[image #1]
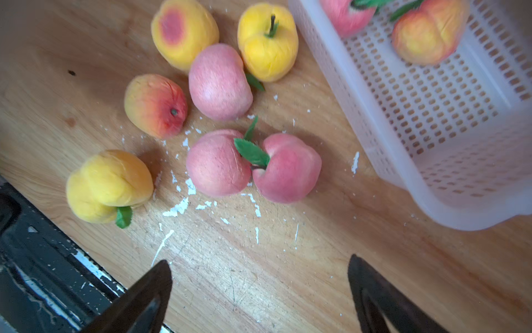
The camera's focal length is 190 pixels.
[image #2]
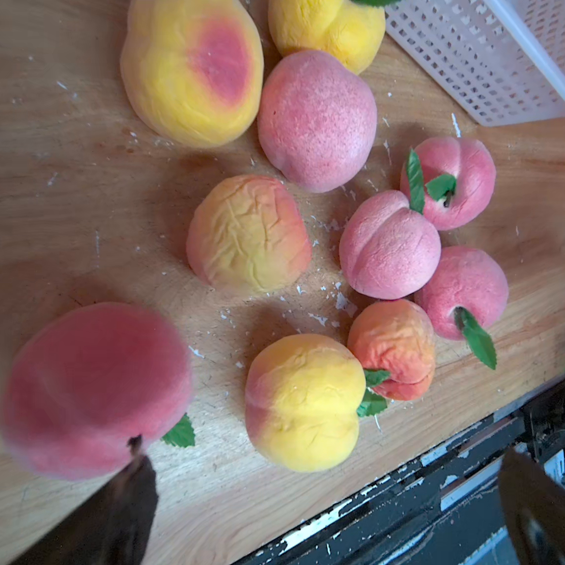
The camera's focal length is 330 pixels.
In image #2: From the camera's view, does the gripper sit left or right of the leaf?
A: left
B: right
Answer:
A
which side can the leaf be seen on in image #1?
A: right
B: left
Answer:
B
